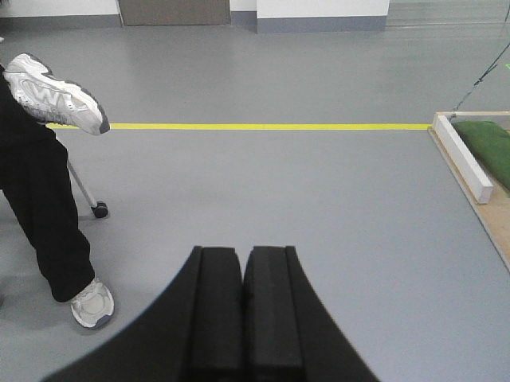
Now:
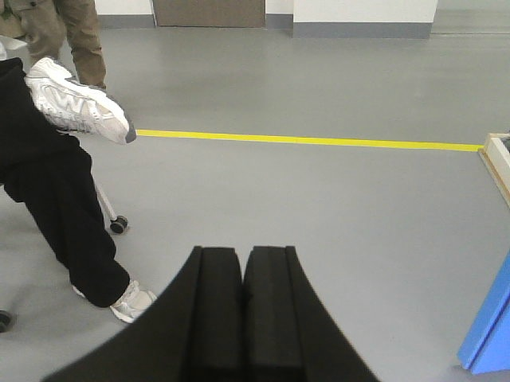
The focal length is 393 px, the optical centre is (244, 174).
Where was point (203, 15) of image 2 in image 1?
[169, 13]
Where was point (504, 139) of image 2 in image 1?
[449, 117]
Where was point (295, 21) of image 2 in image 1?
[259, 17]
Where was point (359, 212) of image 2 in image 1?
[322, 189]
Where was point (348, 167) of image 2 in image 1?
[312, 150]
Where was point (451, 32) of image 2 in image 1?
[405, 23]
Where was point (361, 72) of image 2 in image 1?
[322, 63]
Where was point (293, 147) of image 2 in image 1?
[261, 135]
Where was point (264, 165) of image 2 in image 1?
[234, 153]
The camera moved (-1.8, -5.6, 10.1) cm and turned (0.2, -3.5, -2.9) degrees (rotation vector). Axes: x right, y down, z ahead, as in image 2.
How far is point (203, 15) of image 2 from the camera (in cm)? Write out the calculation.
In image 1: (169, 13)
Lens distortion: small
Corrected for the turn = (169, 13) rotated by (-0.2, 3.5, 2.9) degrees = (202, 13)
Shift in y = 13 − 15 = -2 px, too small to triangulate
Depth by eye ≈ 338.0 cm
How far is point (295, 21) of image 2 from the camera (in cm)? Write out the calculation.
In image 1: (259, 17)
Lens distortion: small
Corrected for the turn = (259, 17) rotated by (-0.2, 3.5, 2.9) degrees = (291, 19)
Shift in x = 291 − 295 = -4 px, too small to triangulate
Depth by eye ≈ 302.0 cm
